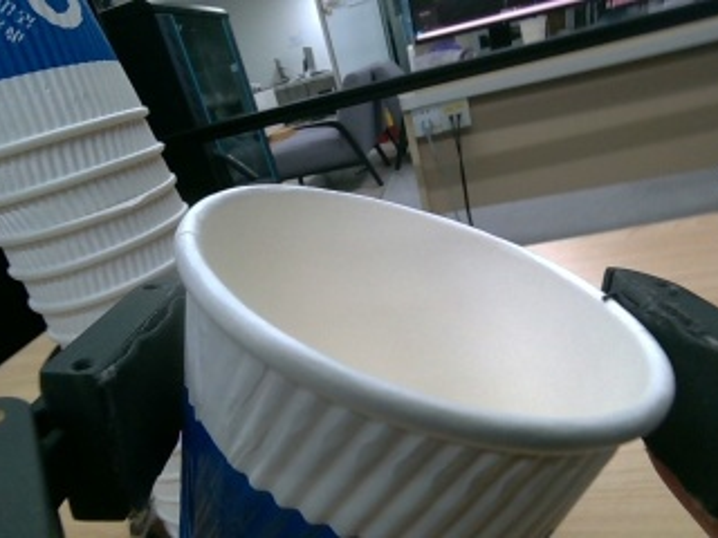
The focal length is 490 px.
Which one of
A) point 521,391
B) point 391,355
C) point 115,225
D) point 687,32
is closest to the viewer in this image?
point 521,391

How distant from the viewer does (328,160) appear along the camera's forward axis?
3364 millimetres

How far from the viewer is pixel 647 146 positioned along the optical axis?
143.2 cm

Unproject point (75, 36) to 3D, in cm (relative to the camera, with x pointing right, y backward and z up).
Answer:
(-10.6, -18.1, 8.7)

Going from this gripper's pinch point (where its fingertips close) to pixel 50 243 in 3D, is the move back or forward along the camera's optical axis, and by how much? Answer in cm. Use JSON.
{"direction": "forward", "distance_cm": 7.3}

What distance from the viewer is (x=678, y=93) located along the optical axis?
1.36 metres

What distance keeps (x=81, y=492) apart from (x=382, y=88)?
112.8 centimetres

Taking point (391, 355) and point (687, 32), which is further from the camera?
point (687, 32)

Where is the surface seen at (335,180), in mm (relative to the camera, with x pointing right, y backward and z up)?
(-187, -3872, 703)

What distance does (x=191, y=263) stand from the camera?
0.210 ft

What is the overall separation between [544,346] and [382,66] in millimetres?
3868

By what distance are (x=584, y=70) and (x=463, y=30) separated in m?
0.49

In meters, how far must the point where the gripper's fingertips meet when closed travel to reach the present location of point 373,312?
0.01

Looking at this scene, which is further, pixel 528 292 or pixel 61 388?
pixel 528 292

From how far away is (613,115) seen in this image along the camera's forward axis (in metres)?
1.41

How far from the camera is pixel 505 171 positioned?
152.7 centimetres

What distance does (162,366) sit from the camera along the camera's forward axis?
7.7 cm

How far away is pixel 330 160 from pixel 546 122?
208.9cm

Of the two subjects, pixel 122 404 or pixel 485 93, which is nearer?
pixel 122 404

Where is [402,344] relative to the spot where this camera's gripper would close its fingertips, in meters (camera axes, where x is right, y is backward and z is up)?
(0.002, -0.006, -0.012)

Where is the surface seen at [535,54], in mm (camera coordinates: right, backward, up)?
(375, -1032, 457)

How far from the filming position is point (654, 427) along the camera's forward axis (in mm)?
62

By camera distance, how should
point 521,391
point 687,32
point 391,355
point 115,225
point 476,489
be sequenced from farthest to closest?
point 687,32
point 115,225
point 391,355
point 521,391
point 476,489

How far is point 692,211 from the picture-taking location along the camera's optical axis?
1.89 metres

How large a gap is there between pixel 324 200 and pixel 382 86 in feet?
3.50

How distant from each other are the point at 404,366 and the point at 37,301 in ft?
0.55

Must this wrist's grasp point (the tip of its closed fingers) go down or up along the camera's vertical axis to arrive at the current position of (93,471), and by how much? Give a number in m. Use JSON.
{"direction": "down", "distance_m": 0.022}
